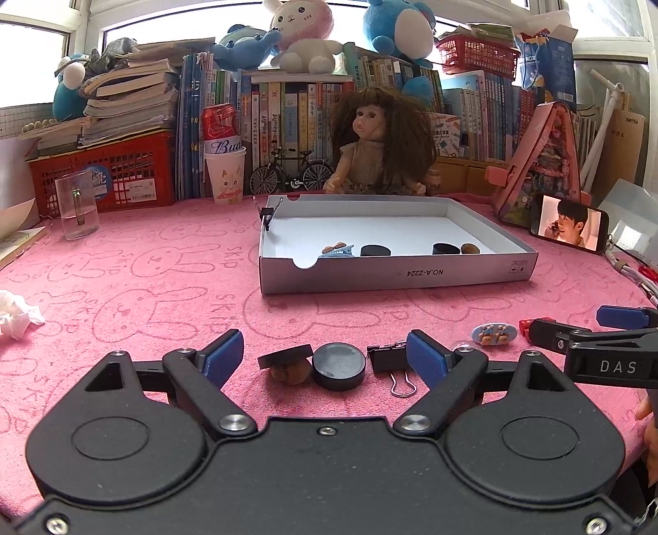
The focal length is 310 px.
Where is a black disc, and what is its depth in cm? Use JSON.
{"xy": [339, 364], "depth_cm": 17.8}
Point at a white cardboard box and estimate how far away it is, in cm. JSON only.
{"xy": [407, 225], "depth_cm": 44.7}
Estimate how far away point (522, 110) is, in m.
0.622
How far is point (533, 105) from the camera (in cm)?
60.8
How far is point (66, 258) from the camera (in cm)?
31.1
